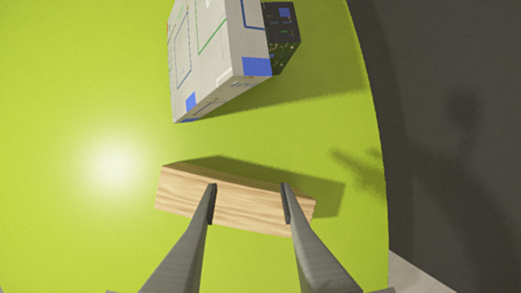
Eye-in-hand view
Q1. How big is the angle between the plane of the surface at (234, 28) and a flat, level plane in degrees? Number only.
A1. 24

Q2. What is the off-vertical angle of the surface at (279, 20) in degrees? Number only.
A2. 90

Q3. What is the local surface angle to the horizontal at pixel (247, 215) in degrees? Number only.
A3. 0

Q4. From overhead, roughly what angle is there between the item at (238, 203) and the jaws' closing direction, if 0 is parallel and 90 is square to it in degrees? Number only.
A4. 13

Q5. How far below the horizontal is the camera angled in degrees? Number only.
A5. 84

